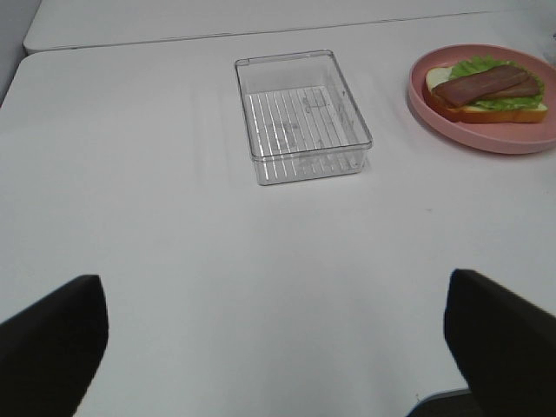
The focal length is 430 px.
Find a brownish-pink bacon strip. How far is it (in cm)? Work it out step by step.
Pixel: (462, 90)
Endpoints: (441, 98), (524, 70)
Apparent size = √((524 − 441)² + (98 − 70)²) = 88 px
Physical size ≈ 11.7 cm
Distance from the camera = focal length × physical size ÷ apparent size = 430 × 11.7 ÷ 88 = 57.2 cm
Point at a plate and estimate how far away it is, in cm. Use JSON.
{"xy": [500, 138], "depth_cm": 52.5}
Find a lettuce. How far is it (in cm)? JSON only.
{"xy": [478, 64], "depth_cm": 58.8}
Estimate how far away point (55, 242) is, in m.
0.44
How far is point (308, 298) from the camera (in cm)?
39.3
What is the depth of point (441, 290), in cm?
39.8
